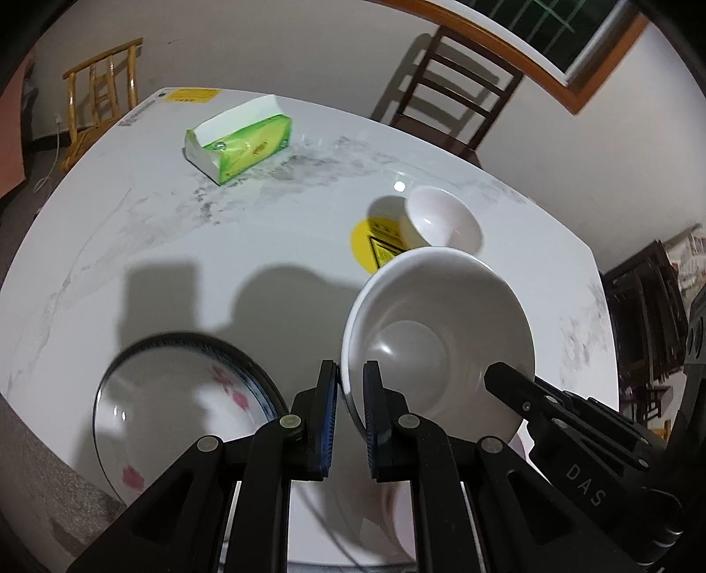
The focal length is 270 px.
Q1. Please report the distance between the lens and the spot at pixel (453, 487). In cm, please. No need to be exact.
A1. Seen from the camera, the spot at pixel (453, 487) lies at a depth of 5 cm.

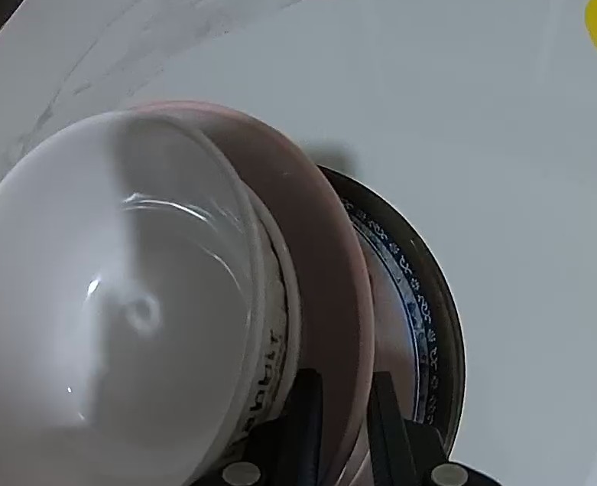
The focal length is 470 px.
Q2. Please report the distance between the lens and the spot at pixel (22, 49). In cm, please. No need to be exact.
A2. Seen from the camera, the spot at pixel (22, 49) lies at a depth of 38 cm.

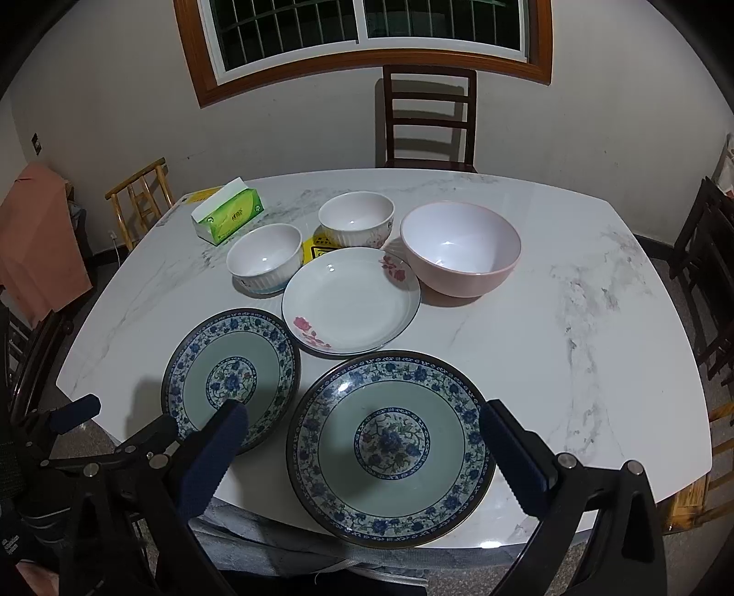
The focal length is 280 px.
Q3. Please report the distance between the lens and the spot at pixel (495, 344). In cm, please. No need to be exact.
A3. Seen from the camera, the spot at pixel (495, 344) lies at a depth of 31 cm.

